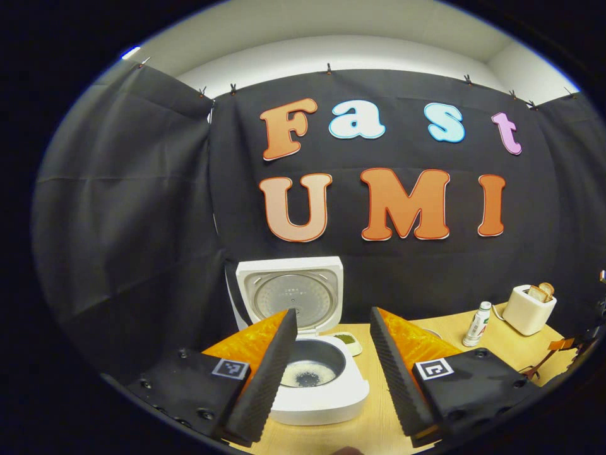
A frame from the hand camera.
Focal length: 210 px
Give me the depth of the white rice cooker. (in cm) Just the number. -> 39.9
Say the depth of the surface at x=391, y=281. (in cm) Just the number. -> 71.6
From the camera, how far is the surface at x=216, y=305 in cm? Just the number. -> 89.2
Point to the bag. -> not found
